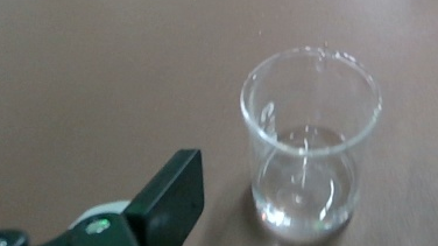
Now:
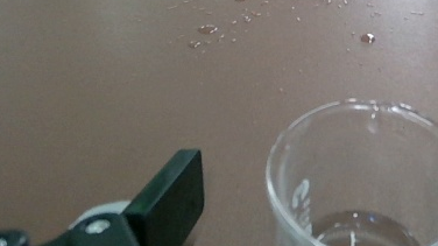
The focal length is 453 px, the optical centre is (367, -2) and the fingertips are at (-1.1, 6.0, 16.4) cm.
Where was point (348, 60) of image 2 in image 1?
[317, 8]
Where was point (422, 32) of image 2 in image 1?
out of view
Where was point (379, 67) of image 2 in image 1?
[342, 15]
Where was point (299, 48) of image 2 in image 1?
out of view
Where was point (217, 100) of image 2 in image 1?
[206, 41]
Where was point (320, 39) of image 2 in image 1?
out of view
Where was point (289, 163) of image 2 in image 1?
[257, 91]
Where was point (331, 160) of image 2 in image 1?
[289, 90]
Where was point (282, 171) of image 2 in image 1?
[252, 97]
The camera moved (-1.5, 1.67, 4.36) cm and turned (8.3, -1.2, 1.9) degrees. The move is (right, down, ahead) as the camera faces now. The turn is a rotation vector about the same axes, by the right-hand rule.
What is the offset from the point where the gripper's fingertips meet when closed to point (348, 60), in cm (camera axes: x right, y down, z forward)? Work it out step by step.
In image 1: (317, 8)
Lens distortion: small
Corrected for the turn = (317, 8) rotated by (-8.3, 1.2, -1.9) degrees = (327, 76)
Shift in x = 327 - 348 = -21 px
Pixels from centre = 327 - 367 = -40 px
Depth = (focal length * move right - pixels from centre * move ahead) / shift = (453 * (-1.5) - (-40) * 4.36) / (-21) = (-679.5 - (-174.4)) / (-21) = -505.1 / (-21) = 24.1 cm
Right of the camera = (x - centre x) * depth / focal length = (348 - 367) * 24.1 / 453 = -1.0 cm
Down from the camera = (y - centre y) * depth / focal length = (60 - (-2)) * 24.1 / 453 = 3.3 cm
Offset = (right, down, depth) - fingertips = (-1.0, 3.3, 24.1) - (-1.1, 6.0, 16.4) = (0.1, -2.7, 7.7) cm
Would closing now pinch that exact spot? no
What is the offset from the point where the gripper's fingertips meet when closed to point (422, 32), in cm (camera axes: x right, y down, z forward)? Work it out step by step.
In image 1: out of view, so can't triangulate
Depth: about 27.9 cm
Right of the camera = (x - centre x) * depth / focal length = (422 - 367) * 27.9 / 453 = 3.4 cm
Down from the camera = (y - centre y) * depth / focal length = (32 - (-2)) * 27.9 / 453 = 2.1 cm
Offset = (right, down, depth) - fingertips = (3.4, 2.1, 27.9) - (-1.1, 6.0, 16.4) = (4.5, -3.9, 11.5) cm
Would closing now pinch that exact spot? no
